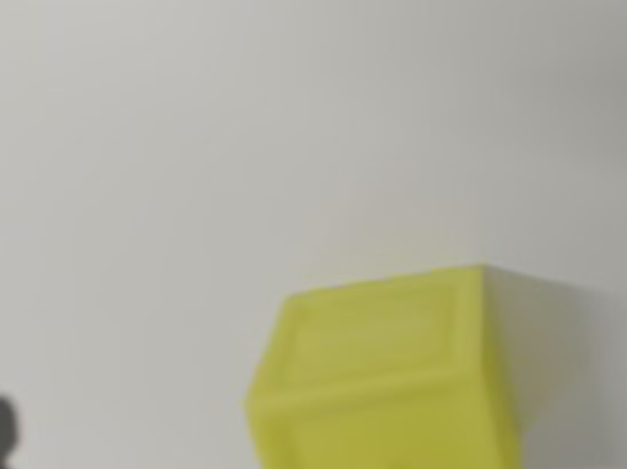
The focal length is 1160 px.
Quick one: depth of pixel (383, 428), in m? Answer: 0.271 metres
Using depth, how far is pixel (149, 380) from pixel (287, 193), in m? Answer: 0.068 metres
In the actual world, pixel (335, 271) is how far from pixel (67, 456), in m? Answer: 0.095 metres
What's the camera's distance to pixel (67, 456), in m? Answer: 0.347 metres
